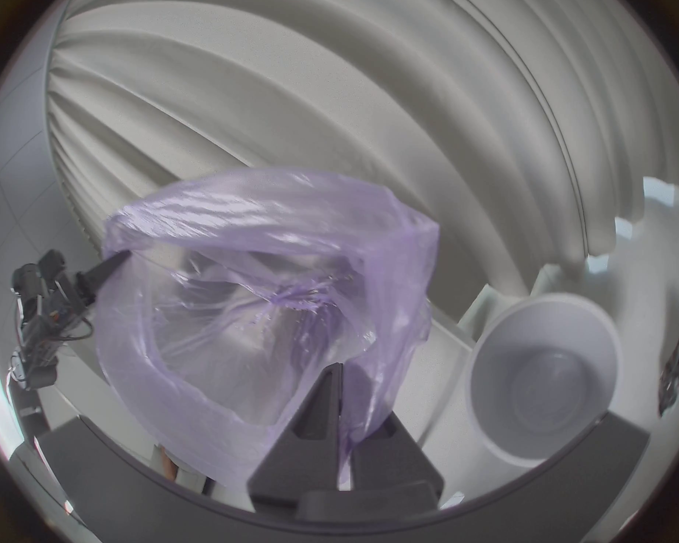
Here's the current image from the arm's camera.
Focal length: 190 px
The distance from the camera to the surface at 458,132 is 0.215 meters.
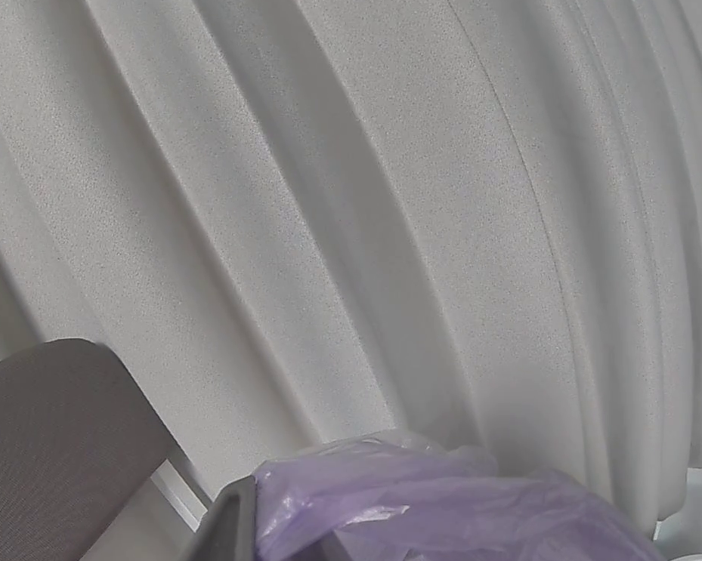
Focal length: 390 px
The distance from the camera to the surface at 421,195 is 0.439 meters.
